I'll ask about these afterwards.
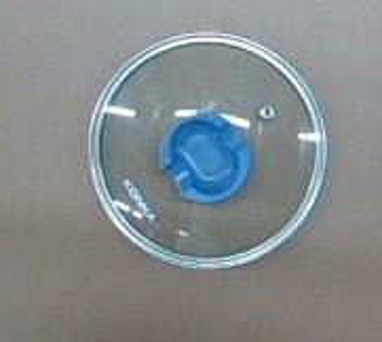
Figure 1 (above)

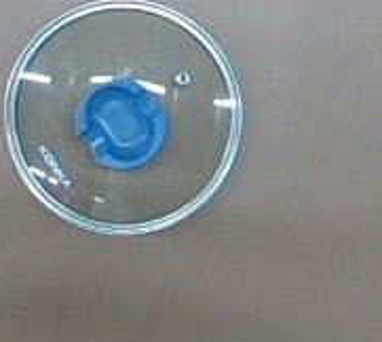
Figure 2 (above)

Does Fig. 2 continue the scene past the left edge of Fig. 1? No.
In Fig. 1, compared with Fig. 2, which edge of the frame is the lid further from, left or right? Left.
